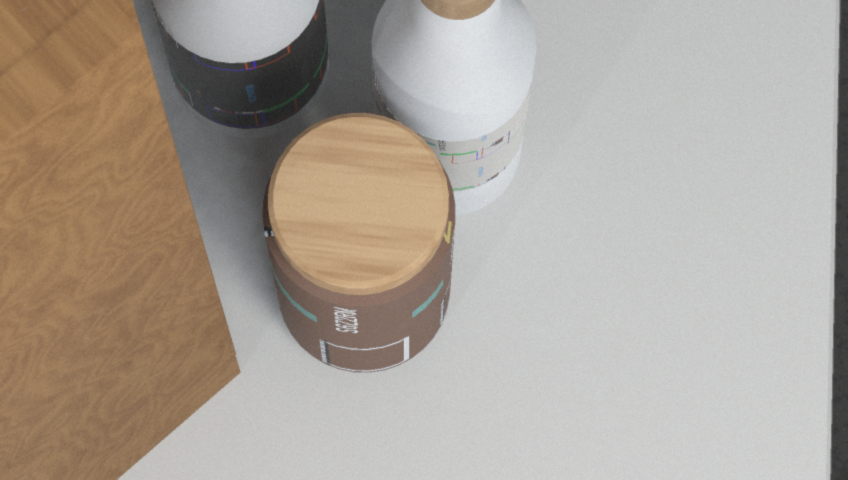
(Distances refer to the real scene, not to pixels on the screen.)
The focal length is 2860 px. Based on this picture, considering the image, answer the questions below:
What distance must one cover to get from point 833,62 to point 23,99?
551 millimetres

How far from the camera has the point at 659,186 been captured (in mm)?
1171

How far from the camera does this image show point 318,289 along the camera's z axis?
102.3 cm

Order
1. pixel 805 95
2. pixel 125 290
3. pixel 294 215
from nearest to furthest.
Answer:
pixel 125 290 → pixel 294 215 → pixel 805 95

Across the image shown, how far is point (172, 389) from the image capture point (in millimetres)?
1081

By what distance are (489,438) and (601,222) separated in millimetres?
101

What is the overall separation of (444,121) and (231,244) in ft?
0.54

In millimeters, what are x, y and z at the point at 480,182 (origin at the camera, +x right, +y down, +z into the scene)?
(22, -23, 1125)

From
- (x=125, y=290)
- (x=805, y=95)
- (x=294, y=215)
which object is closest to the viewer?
(x=125, y=290)

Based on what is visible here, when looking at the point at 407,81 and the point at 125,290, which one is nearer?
the point at 125,290

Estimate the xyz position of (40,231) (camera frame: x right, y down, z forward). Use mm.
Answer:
(-105, -2, 787)

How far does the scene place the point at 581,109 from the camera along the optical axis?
117.9 centimetres

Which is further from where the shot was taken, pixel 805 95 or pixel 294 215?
pixel 805 95

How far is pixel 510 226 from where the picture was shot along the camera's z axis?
1.17 m

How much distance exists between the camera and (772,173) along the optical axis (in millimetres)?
1173

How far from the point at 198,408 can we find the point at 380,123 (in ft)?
0.61

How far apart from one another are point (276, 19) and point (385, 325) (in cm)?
12.0

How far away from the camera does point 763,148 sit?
46.28 inches

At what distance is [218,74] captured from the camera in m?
1.09

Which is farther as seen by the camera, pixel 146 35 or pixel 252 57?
pixel 146 35

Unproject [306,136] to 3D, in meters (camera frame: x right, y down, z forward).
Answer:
(-0.042, -0.037, 1.018)

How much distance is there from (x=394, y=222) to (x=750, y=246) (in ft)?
0.69

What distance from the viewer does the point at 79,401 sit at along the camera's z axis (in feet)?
3.23
